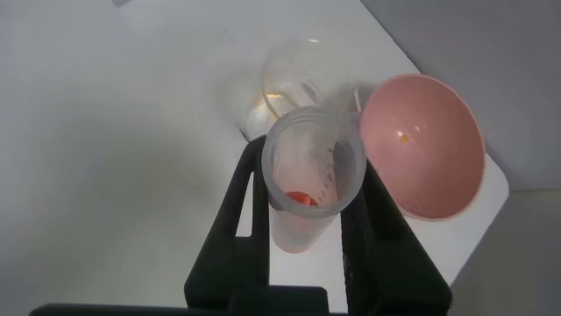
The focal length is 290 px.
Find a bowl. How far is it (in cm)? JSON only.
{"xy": [419, 130], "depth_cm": 34.0}
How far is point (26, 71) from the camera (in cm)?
26.3
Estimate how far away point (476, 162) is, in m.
0.299
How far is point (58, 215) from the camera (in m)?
0.250
